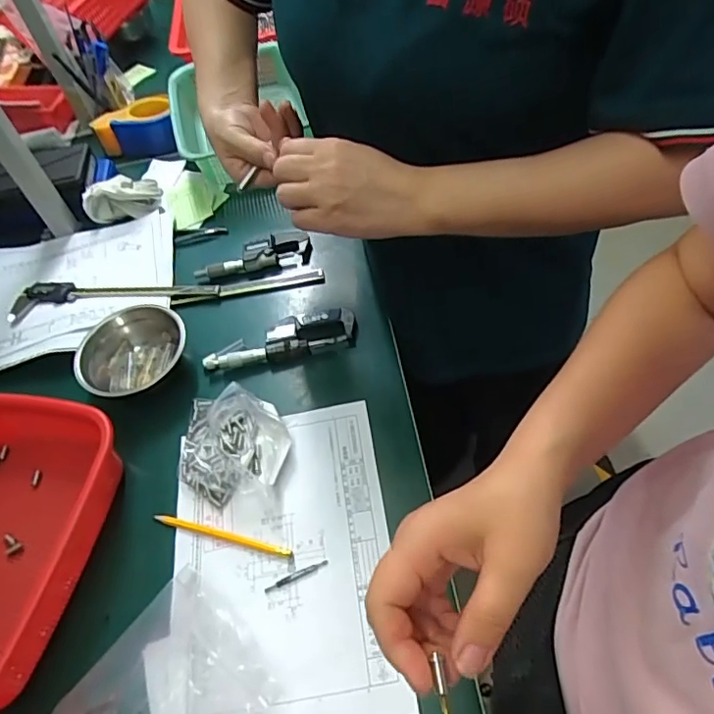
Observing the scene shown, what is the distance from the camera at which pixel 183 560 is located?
0.529 metres

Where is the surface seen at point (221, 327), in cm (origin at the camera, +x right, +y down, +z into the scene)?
(-17.1, -3.8, 69.5)

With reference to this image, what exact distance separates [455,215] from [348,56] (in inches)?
6.52

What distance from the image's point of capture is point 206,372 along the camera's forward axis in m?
0.651

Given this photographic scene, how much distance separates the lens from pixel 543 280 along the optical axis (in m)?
0.603

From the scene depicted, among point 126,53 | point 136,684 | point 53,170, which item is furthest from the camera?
point 126,53

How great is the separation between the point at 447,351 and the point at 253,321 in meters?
0.244

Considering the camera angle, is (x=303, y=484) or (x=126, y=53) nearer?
(x=303, y=484)

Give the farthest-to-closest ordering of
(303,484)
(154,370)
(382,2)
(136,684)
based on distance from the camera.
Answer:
(154,370)
(303,484)
(136,684)
(382,2)

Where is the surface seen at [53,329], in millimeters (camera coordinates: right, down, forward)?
(-375, -35, 683)

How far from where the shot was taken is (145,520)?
0.568 meters

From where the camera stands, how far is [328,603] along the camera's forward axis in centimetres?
49.3

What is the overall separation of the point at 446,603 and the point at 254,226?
629 mm

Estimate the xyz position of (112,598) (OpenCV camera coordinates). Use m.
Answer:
(-0.229, 0.227, 0.518)

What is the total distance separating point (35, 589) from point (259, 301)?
1.269ft

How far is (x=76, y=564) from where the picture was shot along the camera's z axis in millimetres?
525

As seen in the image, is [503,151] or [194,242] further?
[194,242]

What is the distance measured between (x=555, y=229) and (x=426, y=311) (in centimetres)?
22.8

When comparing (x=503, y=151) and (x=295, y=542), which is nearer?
(x=503, y=151)

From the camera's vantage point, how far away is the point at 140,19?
1031mm

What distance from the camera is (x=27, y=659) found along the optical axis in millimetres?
470

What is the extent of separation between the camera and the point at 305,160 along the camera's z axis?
0.416m

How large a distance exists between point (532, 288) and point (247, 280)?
0.352m
